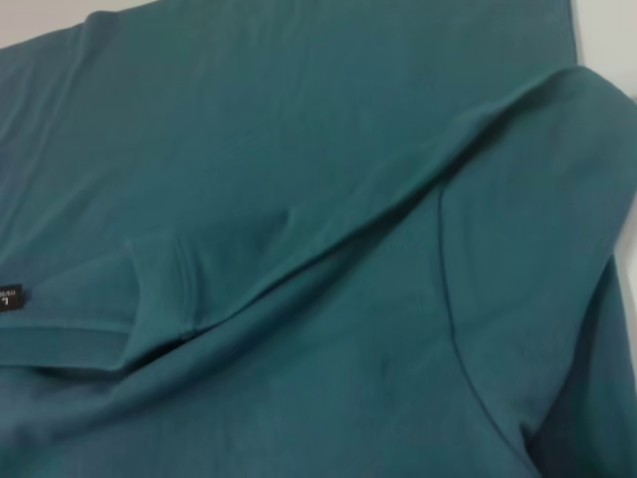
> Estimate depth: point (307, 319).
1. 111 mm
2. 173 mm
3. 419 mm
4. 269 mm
4
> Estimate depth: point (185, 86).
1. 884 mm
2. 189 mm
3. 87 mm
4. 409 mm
4
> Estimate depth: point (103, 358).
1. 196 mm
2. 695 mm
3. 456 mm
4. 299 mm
4
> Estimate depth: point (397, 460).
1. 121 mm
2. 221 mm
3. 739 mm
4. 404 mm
2
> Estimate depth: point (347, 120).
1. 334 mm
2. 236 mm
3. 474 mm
1
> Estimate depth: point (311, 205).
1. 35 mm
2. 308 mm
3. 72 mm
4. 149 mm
2
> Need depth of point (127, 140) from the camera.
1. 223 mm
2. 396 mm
2
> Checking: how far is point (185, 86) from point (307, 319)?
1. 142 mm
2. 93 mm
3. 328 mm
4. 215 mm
4
